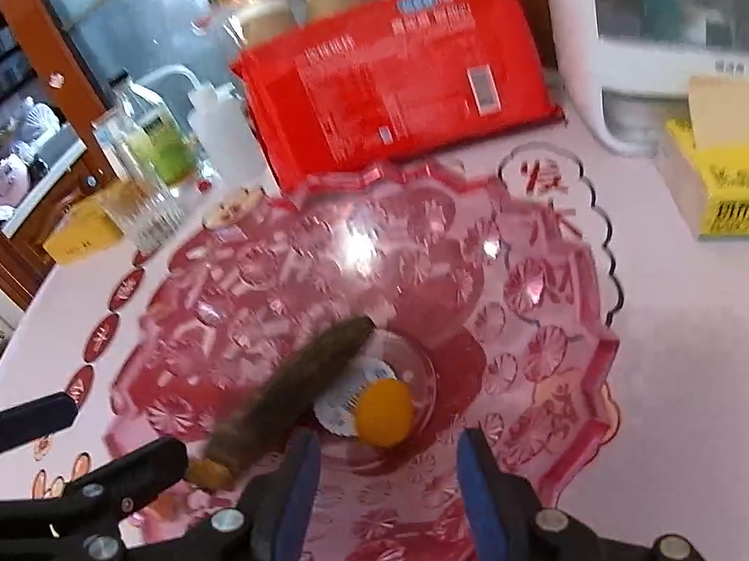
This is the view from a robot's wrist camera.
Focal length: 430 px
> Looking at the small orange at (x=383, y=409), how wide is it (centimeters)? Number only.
3.1
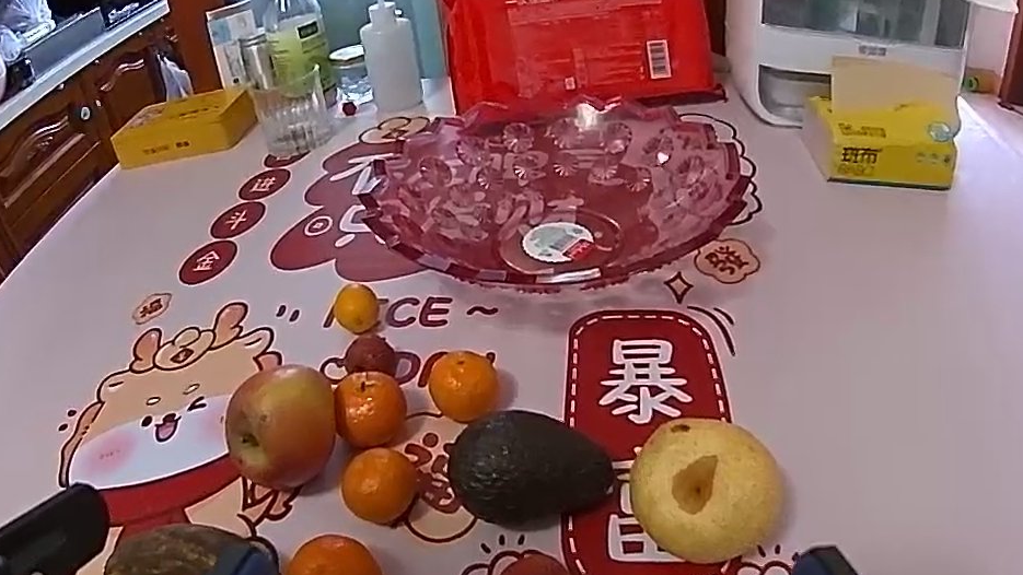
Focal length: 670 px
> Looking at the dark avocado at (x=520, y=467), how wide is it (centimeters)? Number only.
7.2
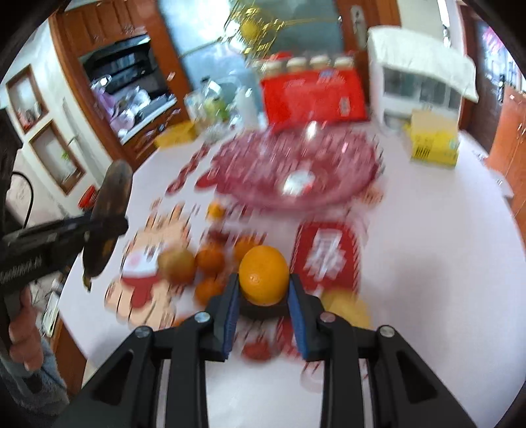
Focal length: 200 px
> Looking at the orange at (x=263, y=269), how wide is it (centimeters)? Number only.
2.9
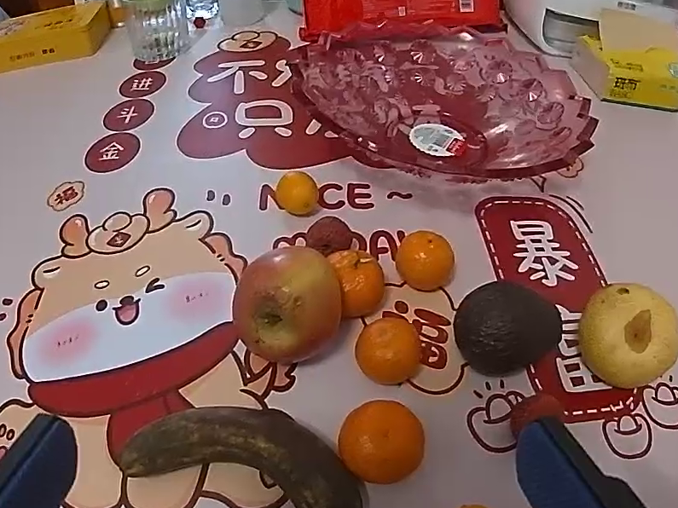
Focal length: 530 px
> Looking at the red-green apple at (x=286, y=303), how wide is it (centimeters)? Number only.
6.1
